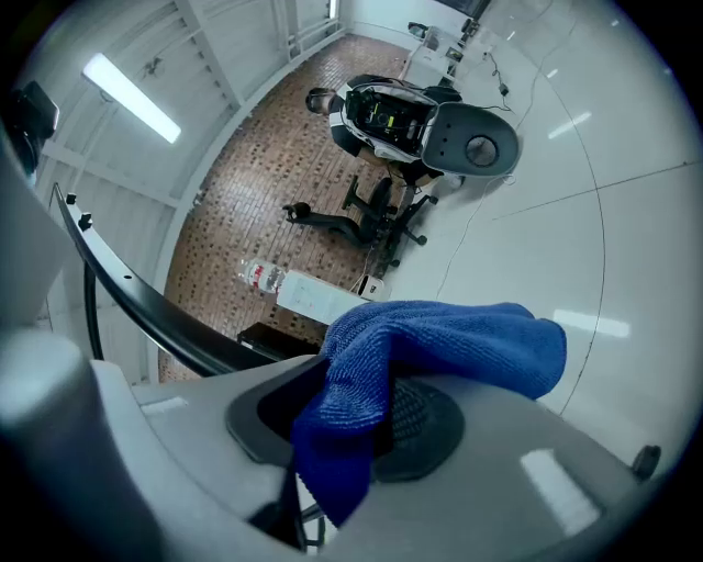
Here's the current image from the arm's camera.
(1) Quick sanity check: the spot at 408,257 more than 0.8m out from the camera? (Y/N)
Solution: Y.
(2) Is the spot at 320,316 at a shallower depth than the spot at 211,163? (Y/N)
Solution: Y.
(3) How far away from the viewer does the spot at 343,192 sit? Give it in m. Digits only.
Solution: 1.58
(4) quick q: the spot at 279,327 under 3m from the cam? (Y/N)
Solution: Y.
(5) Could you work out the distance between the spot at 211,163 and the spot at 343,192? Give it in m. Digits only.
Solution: 1.65
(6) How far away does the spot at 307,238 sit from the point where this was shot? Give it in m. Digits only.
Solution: 1.55
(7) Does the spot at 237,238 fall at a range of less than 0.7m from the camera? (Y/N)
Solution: N.
